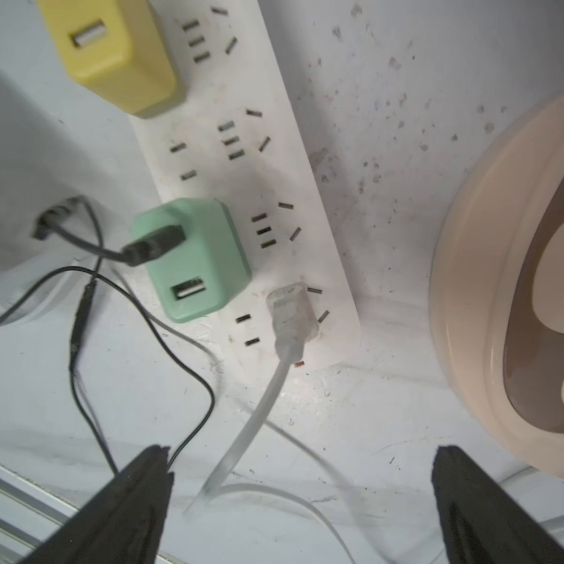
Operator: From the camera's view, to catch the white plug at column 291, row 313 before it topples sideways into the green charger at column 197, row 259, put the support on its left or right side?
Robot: left
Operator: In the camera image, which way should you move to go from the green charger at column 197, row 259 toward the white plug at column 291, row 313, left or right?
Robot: right
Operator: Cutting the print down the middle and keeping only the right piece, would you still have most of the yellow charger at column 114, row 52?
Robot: no
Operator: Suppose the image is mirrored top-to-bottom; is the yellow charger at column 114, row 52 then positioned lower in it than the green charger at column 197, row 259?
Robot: yes
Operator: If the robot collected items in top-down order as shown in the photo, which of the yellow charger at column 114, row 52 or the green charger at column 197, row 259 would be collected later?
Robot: the green charger
